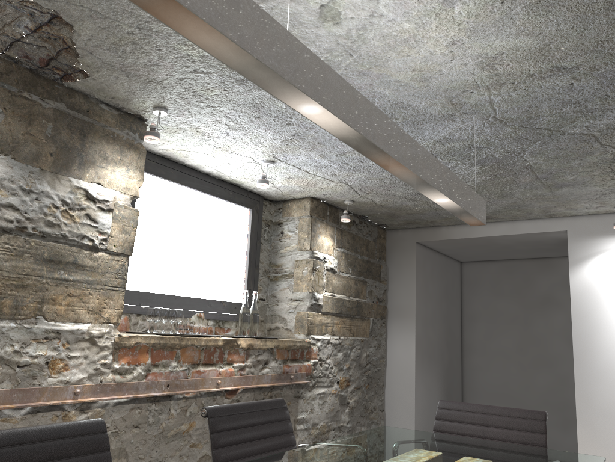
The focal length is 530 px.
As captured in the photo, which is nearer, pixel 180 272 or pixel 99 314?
pixel 99 314

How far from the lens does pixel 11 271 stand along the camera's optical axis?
2123 mm

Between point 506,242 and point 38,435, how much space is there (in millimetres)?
4326

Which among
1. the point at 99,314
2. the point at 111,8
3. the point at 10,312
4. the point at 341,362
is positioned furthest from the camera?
the point at 341,362

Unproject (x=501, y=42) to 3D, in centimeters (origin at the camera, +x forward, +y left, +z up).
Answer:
(188, -68, 66)

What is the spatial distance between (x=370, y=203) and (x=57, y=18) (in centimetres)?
274

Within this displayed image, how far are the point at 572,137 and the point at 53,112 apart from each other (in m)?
2.48

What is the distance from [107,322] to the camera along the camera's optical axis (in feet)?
8.14

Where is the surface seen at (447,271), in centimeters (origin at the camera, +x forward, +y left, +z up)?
(572, -151, -43)

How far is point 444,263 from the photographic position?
564cm

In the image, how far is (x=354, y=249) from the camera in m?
4.57

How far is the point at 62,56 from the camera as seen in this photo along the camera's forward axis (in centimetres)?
215

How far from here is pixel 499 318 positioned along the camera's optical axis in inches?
228

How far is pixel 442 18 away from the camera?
1.76m

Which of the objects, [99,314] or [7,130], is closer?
[7,130]

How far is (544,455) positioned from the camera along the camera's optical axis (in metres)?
1.98

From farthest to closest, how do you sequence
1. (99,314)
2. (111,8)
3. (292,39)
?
(99,314) → (111,8) → (292,39)

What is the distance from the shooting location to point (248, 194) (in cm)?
399

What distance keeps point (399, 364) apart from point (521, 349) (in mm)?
1582

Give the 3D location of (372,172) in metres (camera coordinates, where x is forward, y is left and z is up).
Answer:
(3.43, -0.42, 0.37)

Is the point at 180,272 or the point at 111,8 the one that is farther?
the point at 180,272

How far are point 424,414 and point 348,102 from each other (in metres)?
4.20

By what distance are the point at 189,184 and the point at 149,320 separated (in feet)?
3.29
